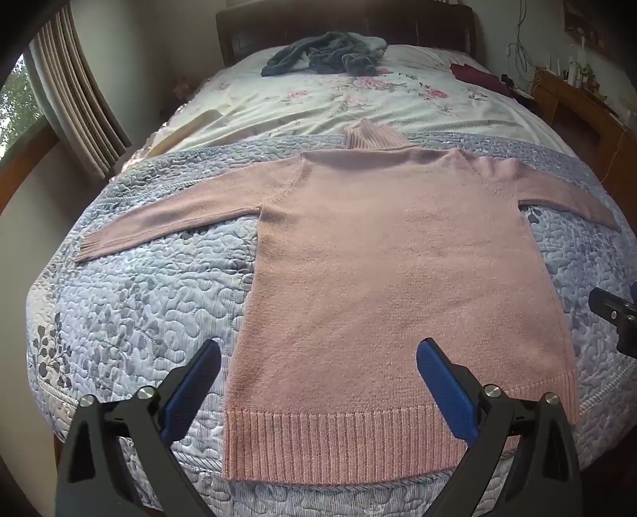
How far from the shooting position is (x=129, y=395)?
216mm

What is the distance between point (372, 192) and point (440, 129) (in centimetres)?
35.6

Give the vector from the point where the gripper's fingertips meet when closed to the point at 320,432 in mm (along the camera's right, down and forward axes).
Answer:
(2, 119, 66)

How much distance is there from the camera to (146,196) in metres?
0.463

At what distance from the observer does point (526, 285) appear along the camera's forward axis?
0.246 meters

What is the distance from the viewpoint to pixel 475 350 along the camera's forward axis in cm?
22.0

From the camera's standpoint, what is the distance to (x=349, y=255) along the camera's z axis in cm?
31.8

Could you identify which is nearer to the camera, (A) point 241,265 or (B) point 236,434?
(B) point 236,434

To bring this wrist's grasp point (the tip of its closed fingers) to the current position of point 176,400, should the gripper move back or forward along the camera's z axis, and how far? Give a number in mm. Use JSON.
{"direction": "back", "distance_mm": 68}

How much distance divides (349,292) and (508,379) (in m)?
0.223

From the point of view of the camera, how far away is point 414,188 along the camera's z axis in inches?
15.56

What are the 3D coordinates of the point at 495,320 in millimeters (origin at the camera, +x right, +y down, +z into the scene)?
(212, 60, 233)

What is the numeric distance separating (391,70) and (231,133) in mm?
818

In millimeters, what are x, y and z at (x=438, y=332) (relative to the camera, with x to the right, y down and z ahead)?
(133, 68, 243)

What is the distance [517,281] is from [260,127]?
0.683 metres

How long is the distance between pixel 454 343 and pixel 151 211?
583 mm

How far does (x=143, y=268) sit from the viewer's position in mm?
334

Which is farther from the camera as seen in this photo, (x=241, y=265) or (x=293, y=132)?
(x=293, y=132)

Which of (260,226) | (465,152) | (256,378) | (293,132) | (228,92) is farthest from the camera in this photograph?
(228,92)

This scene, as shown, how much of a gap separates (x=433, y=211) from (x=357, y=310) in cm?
21.6

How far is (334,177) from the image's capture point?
437 millimetres

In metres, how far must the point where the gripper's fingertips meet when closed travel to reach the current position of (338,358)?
0.122

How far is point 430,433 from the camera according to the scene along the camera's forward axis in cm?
18.1

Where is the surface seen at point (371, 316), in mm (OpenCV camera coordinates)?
(58, 51, 263)

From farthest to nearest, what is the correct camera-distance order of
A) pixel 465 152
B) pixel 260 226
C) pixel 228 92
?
1. pixel 228 92
2. pixel 465 152
3. pixel 260 226

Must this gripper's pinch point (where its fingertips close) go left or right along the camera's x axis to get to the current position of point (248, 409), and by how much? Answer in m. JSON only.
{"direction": "left", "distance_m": 0.070}

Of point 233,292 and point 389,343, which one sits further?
point 233,292
